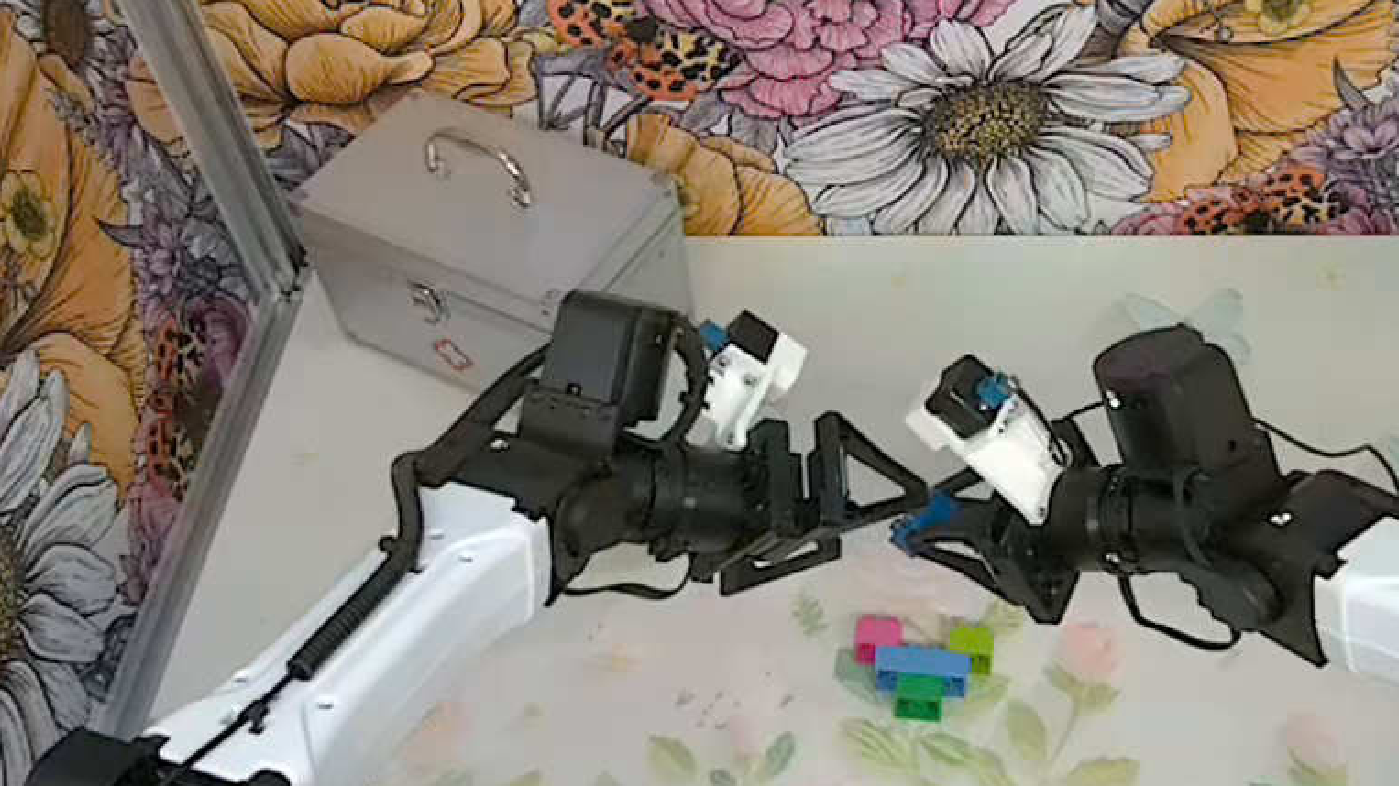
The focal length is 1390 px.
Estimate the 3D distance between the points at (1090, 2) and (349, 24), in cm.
58.2
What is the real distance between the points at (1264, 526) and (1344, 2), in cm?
61.0
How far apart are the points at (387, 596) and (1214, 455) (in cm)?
37.6
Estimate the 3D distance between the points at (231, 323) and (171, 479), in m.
0.162
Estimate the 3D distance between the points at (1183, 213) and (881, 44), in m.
0.330
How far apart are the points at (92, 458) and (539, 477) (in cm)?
55.0
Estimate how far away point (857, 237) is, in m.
1.283
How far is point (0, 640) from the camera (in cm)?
88.8
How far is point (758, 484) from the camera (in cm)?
73.9
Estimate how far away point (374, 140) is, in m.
1.086
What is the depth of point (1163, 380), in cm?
66.3
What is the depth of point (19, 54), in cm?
91.0
